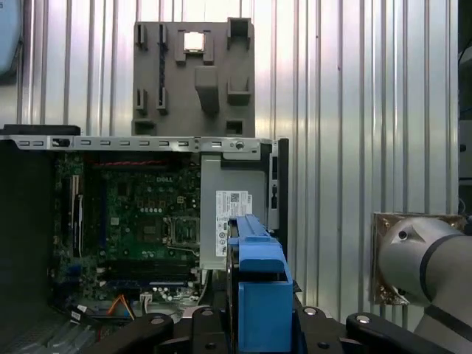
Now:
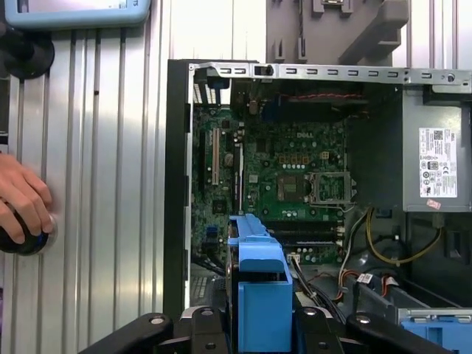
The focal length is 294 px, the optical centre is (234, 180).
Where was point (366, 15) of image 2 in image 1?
[229, 62]
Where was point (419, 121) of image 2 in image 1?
[216, 184]
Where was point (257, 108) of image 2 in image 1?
hidden
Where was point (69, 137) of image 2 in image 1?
out of view
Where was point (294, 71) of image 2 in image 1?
[88, 143]
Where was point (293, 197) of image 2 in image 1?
[151, 238]
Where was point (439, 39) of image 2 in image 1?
[303, 83]
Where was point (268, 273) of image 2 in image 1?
on the gripper
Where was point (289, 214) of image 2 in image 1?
[147, 255]
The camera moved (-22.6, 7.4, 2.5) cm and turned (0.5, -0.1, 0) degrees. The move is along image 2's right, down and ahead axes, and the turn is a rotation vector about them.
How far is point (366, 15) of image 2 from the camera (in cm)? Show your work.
Same point in image 1: (229, 62)
Lens distortion: small
With the camera's turn undone = (229, 62) rotated by (-0.5, 0.1, 0) degrees = (230, 65)
Parallax in x = 230 − 366 = -136 px
Pixels from centre = 230 − 234 = -4 px
Depth = (focal length × move right − pixels from centre × move ahead) / parallax = (294 × (-22.6) − (-4) × 2.5) / (-136) = (-6644.4 − (-10)) / (-136) = -6634.4 / (-136) = 48.8 cm
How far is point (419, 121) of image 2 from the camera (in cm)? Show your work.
Same point in image 1: (216, 184)
Lens distortion: small
With the camera's turn undone = (216, 184) rotated by (-0.5, 0.1, 0) degrees = (217, 187)
Parallax in x = 217 − 419 = -202 px
Pixels from centre = 217 − 234 = -17 px
Depth = (focal length × move right − pixels from centre × move ahead) / parallax = (294 × (-22.6) − (-17) × 2.5) / (-202) = (-6644.4 − (-42.5)) / (-202) = -6601.9 / (-202) = 32.7 cm
